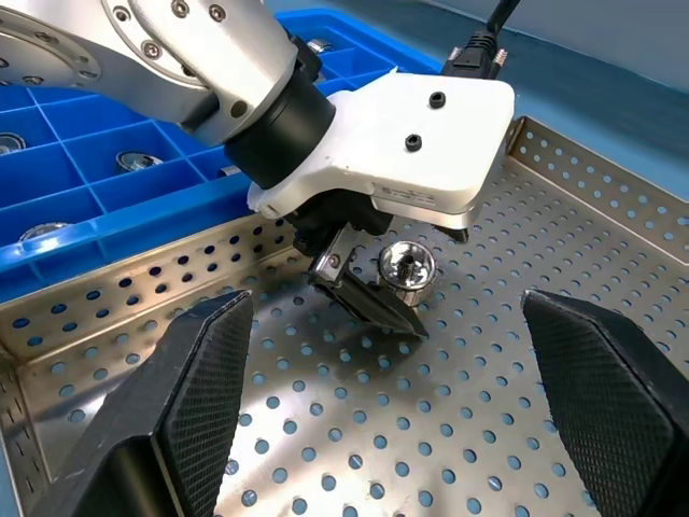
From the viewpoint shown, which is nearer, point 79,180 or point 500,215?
point 79,180

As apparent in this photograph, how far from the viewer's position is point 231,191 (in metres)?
0.218

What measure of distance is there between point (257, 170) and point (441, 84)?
0.078 meters

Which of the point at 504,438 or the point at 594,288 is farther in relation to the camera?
the point at 594,288

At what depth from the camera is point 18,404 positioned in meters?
0.178

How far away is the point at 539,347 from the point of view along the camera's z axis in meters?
0.094

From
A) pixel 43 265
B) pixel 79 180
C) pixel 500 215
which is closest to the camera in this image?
pixel 43 265

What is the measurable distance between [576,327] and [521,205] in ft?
0.931

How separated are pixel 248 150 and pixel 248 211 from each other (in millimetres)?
68

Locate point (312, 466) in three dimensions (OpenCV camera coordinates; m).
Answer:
(-0.011, 0.090, 0.184)

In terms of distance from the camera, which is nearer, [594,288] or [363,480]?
[363,480]

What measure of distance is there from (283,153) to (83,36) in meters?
0.072

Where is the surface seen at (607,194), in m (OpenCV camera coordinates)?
(0.213, -0.052, 0.332)

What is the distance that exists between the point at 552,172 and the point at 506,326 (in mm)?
181

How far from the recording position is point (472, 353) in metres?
0.232

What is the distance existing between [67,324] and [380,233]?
0.154 m

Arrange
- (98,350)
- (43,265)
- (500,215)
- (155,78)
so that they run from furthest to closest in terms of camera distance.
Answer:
(500,215) > (98,350) > (43,265) > (155,78)

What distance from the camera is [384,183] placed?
140 mm

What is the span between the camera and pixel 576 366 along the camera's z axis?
79mm

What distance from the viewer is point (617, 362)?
0.221 feet

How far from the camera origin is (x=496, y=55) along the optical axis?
0.171 metres

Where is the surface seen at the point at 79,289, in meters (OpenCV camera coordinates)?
(-0.118, 0.013, 0.192)

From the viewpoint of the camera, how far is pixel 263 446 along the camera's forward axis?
18.8cm
